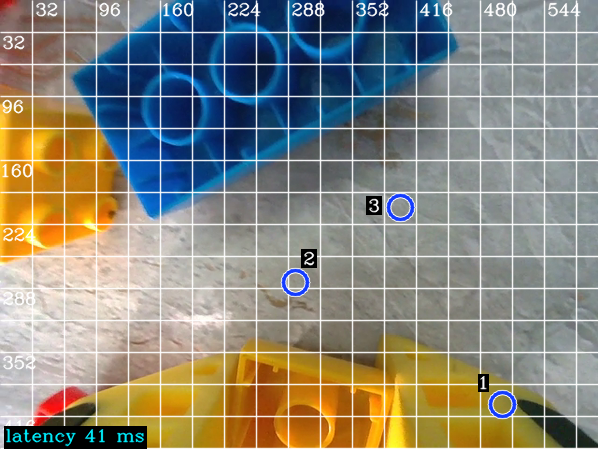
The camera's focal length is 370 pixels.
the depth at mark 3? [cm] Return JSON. {"value_cm": 8.7}
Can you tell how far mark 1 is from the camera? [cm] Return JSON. {"value_cm": 6.1}
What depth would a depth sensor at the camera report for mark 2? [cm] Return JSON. {"value_cm": 9.6}
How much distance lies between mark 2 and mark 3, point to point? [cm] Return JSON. {"value_cm": 3.3}
